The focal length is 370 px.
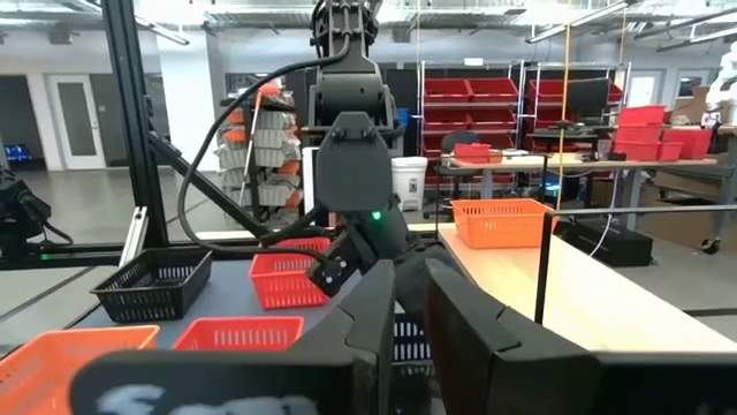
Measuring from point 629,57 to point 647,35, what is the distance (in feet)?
0.89

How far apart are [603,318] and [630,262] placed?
2.60m

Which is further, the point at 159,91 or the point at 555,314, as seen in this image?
the point at 159,91

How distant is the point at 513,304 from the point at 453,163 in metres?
2.12

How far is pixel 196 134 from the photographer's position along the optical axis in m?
4.61

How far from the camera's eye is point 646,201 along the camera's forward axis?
120.82 inches

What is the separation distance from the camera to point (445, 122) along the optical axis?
356.7cm

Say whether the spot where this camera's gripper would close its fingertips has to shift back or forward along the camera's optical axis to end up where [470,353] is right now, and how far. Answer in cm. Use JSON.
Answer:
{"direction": "back", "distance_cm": 4.2}

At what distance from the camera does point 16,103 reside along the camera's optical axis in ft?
13.31

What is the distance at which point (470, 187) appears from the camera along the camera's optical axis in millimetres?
3434

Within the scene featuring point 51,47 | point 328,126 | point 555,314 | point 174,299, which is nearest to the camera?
point 328,126

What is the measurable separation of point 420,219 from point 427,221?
75 mm

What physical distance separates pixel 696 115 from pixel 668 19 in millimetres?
2252

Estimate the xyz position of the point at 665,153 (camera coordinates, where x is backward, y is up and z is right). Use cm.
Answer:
(-231.1, 34.5, 185.4)

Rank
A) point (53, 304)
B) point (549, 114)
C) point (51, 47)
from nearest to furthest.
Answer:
1. point (53, 304)
2. point (549, 114)
3. point (51, 47)

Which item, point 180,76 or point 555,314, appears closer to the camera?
point 555,314

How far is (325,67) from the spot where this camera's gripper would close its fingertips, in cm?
29.6

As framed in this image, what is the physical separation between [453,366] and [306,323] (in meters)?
0.41

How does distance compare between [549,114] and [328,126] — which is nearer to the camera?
[328,126]

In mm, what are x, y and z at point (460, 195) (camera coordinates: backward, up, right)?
(-3463, 126, 842)

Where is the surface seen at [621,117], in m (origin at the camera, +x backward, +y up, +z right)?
(-2.412, 0.600, 1.646)

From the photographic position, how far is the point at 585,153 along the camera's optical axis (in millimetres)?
2559

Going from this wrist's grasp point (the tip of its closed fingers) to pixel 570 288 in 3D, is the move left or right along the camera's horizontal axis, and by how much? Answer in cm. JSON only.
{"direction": "right", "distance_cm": 23.2}

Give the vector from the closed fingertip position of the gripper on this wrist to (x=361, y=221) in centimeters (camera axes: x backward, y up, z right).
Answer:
(-21.5, 0.7, -1.8)

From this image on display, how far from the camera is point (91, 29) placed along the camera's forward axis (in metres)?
4.05

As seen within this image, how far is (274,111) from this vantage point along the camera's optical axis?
2506mm

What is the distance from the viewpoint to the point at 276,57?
15.321 feet
